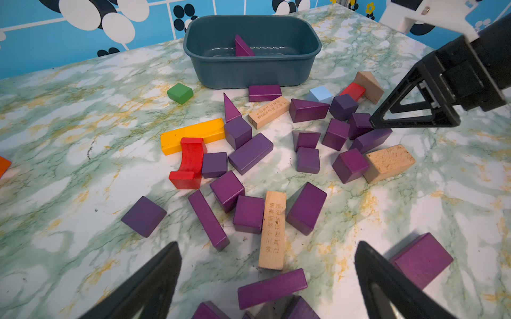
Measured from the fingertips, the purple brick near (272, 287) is 87 mm away.
